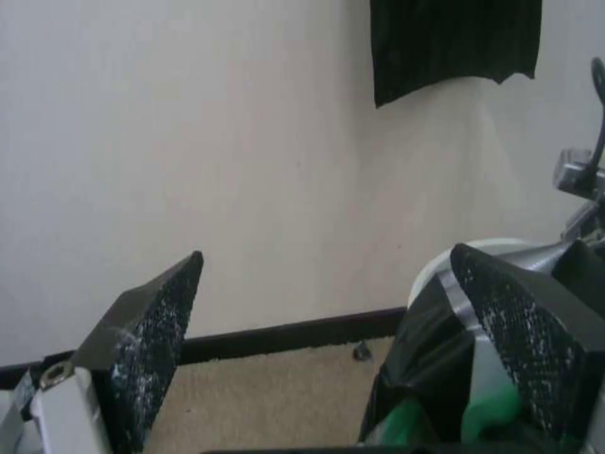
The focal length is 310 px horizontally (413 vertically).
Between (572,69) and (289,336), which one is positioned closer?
(572,69)

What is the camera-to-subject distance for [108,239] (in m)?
0.639

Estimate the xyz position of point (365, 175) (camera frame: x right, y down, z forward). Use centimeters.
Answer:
(12.2, -7.9, 59.1)

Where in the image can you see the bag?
(422, 340)

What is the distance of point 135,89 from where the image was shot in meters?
0.532

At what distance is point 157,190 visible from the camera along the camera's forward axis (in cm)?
59.9

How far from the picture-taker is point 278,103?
54.0cm

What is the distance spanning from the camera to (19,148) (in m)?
0.569

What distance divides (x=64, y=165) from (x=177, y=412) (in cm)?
42.7

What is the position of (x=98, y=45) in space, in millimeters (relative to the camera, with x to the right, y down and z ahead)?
(-341, -232, 507)

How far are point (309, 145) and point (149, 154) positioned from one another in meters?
0.300

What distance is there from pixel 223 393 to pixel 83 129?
473mm

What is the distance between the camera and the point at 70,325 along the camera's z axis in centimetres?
72.3

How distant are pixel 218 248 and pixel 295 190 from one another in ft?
0.613

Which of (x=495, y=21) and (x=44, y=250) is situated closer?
(x=495, y=21)

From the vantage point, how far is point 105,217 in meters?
0.621

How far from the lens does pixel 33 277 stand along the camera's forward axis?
2.217 feet
